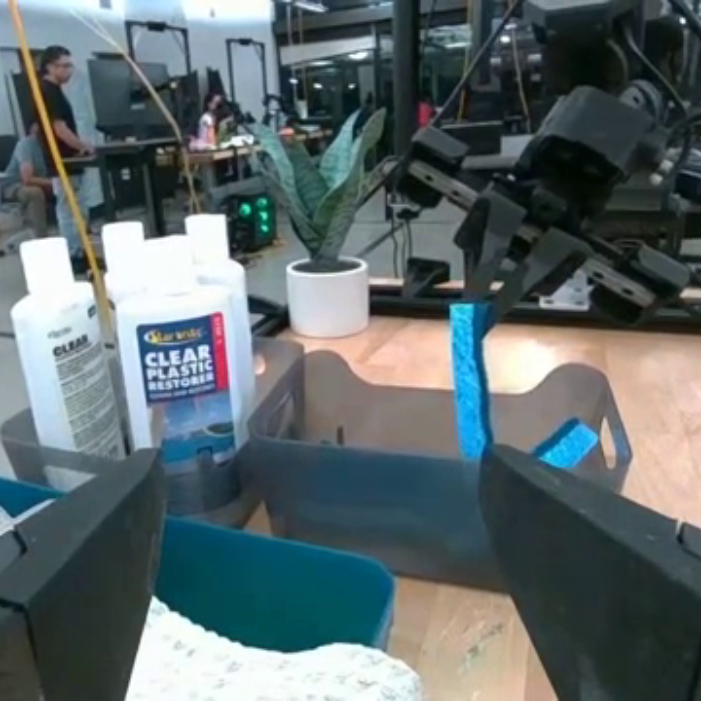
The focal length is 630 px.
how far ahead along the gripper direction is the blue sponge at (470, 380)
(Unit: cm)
About 22.5 cm.
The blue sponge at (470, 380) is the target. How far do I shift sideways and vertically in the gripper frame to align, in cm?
Right by 10.4 cm, down by 7.5 cm.
